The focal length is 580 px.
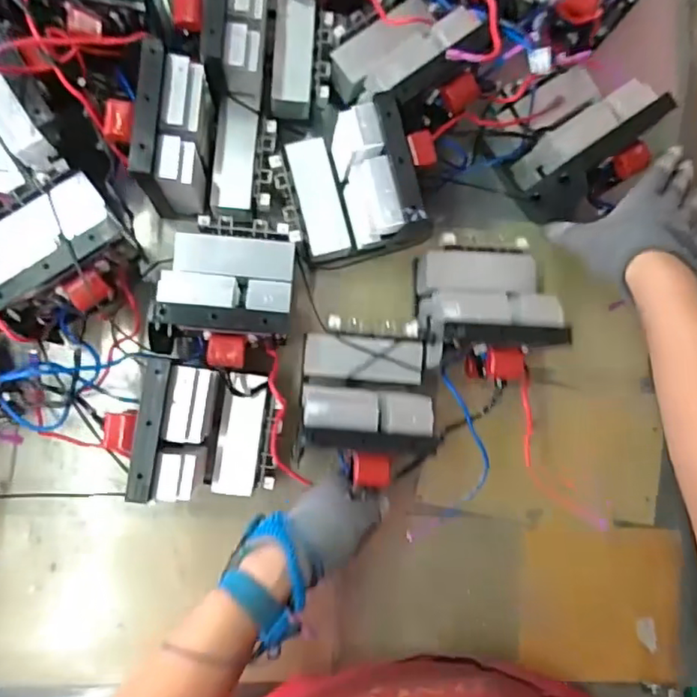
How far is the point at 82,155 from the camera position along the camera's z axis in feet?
1.61

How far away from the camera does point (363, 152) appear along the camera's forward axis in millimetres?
475

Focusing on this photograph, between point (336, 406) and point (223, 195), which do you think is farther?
point (223, 195)

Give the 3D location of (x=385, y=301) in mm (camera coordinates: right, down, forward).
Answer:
(36, -46, 574)

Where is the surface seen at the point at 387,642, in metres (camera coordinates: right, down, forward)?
(0.037, 0.275, 0.547)

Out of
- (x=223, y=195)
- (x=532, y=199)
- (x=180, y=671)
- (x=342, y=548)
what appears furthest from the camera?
(x=532, y=199)

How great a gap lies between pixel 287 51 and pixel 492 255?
25.7 centimetres

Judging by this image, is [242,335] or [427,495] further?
[427,495]

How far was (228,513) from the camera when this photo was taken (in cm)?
53.7

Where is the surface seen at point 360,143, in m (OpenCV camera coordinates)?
(0.009, -0.166, 0.473)

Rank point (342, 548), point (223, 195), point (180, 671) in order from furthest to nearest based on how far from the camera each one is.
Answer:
point (223, 195), point (342, 548), point (180, 671)

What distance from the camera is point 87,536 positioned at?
52.3cm

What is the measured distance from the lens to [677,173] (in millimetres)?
510

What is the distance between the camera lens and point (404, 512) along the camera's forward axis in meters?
0.55

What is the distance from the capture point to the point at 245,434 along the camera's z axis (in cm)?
49.2

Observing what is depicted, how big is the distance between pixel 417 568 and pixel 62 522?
0.33 metres

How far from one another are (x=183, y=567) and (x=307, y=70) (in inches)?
18.19

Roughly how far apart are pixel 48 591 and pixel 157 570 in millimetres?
93

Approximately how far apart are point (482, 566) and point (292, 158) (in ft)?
1.35

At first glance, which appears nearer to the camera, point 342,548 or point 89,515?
point 342,548

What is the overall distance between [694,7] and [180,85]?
0.54m

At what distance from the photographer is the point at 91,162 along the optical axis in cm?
49.5

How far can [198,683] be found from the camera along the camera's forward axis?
353 millimetres
